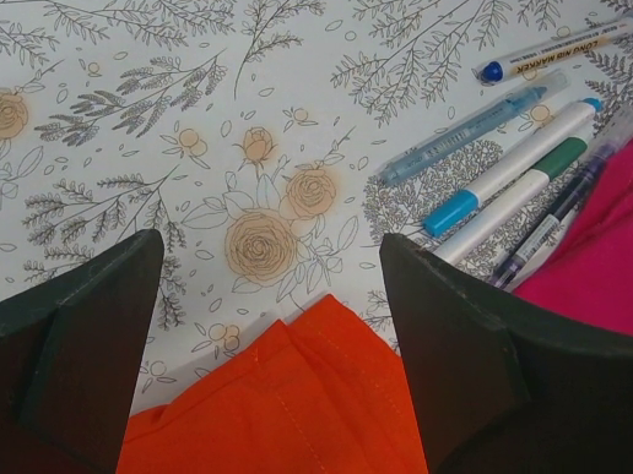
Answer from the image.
Q1. For the magenta cloth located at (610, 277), what's the left/right correction for the gripper (mm)? Reply in plain English.
A1. Taken left-right from the claw, the magenta cloth is located 178 mm to the right.

Q2. if the hand moves 24 mm straight ahead, does it still fall short of the magenta cloth
A2. yes

